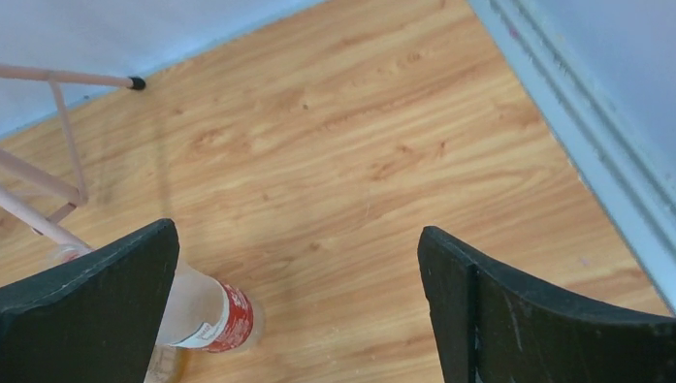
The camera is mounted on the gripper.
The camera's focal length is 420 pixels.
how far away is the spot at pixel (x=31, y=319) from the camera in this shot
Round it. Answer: From the lens, the spot at pixel (x=31, y=319) is about 7 cm away.
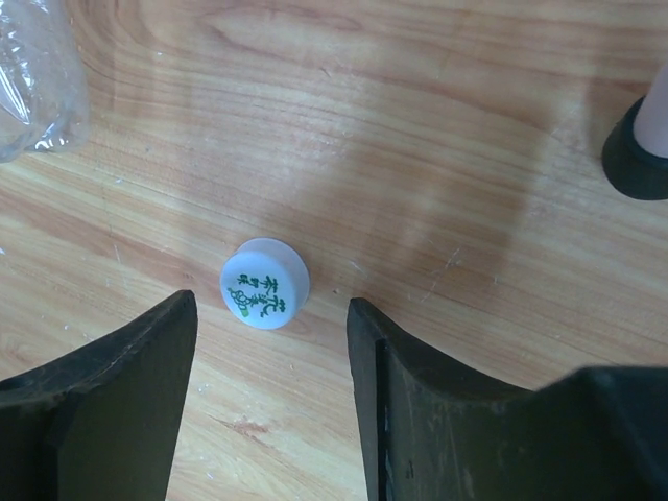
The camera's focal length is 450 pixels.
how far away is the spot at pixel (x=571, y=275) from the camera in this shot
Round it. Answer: From the lens, the spot at pixel (x=571, y=275) is about 13 cm away.
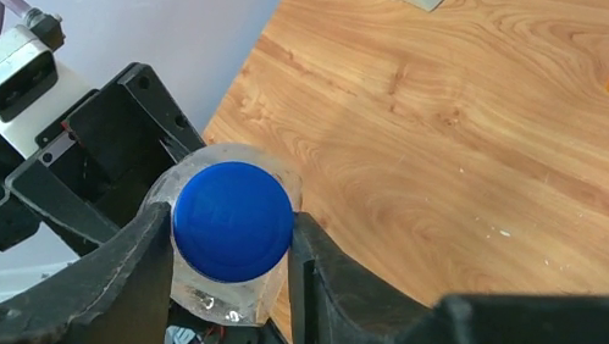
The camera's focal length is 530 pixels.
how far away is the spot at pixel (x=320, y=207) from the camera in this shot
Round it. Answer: From the lens, the spot at pixel (x=320, y=207) is about 58 cm away.
